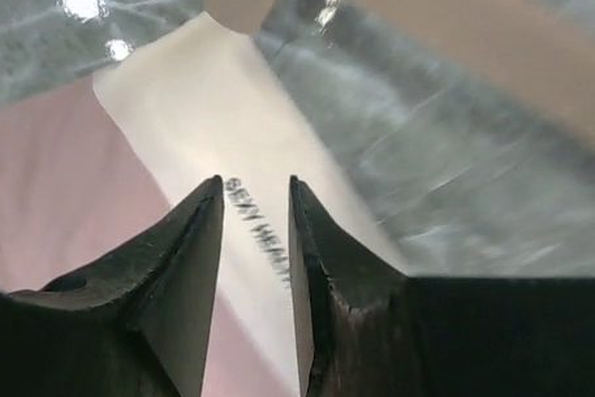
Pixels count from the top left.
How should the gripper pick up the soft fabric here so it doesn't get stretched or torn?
Pinch a fold gently, lift slowly
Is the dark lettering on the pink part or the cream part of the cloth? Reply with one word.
Cream
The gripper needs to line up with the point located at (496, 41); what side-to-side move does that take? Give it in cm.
Right: 7.7 centimetres.
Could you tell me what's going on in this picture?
Two dark gripper fingers point toward a piece of pink fabric with a wide, pale band that has dark printing on it. The fabric lies against a shiny, wrinkled grey surface that looks like plastic. Blurry brown areas, including a wide strip, show near the top.
